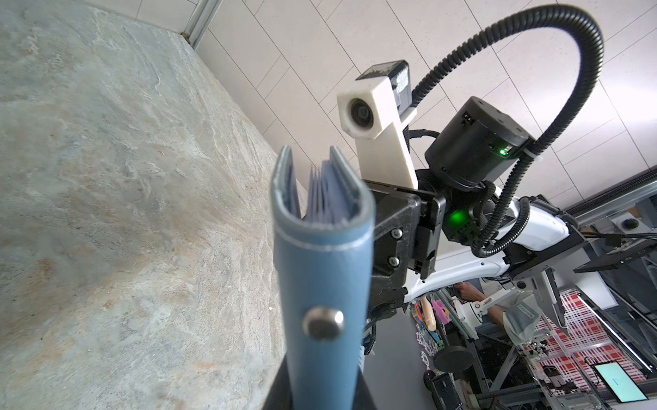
i need the depth for pixel x=557, y=229 Answer: Roughly 35.7 cm.
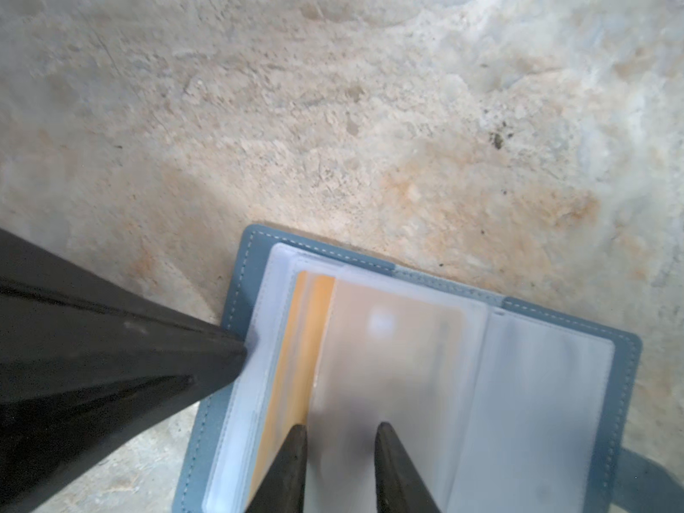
i need the depth for pixel x=501, y=353 Answer: Roughly 10.9 cm.
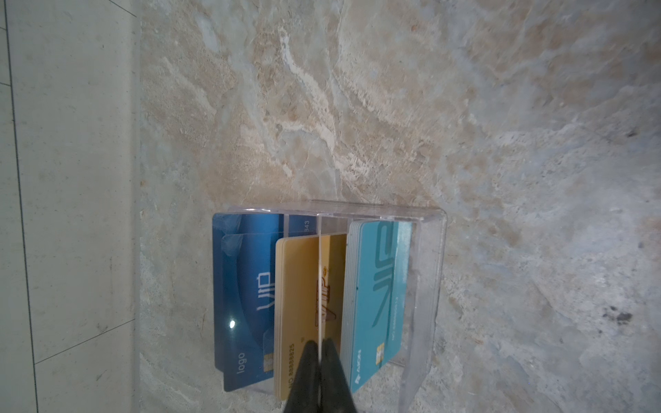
i need the depth for pixel x=468, y=234 Answer: Roughly 14.4 cm.
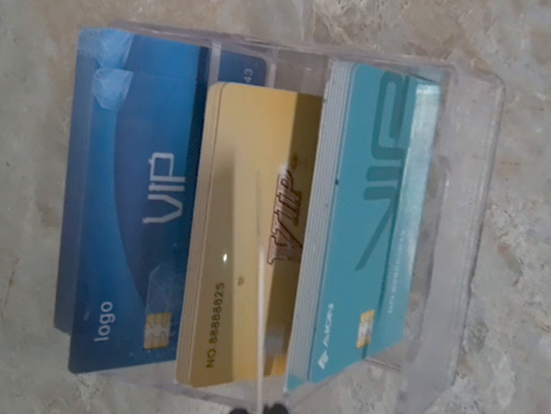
i need the depth for pixel x=301, y=232 Answer: Roughly 16.2 cm.
